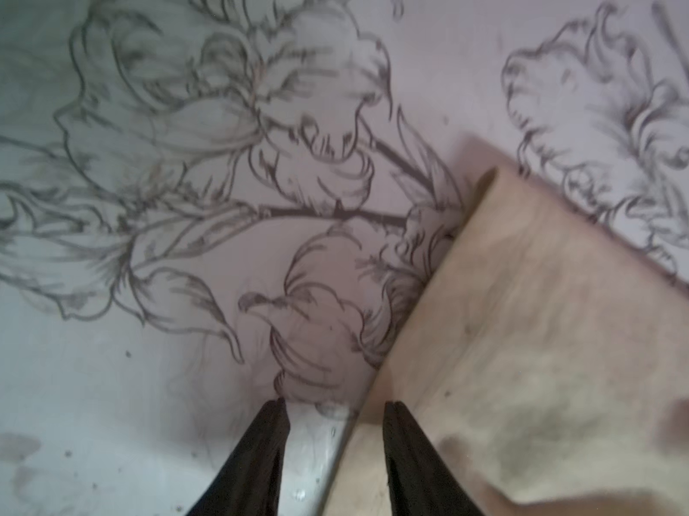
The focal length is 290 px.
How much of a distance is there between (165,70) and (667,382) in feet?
0.656

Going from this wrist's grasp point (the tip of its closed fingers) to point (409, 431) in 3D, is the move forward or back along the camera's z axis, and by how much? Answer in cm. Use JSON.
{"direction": "back", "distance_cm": 1.7}

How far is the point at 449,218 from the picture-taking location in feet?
0.335

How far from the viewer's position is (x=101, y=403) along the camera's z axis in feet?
0.289

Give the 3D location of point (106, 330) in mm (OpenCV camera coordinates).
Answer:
(-72, 21, 86)

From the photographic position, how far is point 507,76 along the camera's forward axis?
0.329 feet

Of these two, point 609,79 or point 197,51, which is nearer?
point 197,51

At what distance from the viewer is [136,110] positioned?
82 mm

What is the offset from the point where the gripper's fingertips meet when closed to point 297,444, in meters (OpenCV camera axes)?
(-0.014, 0.011, 0.004)

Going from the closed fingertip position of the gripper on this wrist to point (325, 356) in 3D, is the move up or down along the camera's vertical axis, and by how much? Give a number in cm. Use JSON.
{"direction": "up", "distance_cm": 1.8}

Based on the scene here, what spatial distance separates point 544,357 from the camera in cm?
10.4

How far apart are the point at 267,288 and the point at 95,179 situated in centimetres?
5.8

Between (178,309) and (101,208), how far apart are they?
3.5cm

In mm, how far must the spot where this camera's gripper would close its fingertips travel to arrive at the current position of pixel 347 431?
11

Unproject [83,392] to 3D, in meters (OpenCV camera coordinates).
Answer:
(-0.080, 0.039, 0.087)

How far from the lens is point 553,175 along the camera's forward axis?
0.107 m

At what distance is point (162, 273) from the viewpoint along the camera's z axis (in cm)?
8.7

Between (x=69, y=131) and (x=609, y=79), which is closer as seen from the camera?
(x=69, y=131)

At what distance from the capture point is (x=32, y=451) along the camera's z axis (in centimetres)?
8.6

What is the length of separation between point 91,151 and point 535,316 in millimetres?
147

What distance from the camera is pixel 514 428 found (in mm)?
105

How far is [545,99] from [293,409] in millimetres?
134

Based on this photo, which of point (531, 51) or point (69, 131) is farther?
point (531, 51)

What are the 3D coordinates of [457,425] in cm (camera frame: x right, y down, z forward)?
(3.9, 5.4, 10.2)

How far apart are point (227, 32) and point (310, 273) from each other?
0.072 m
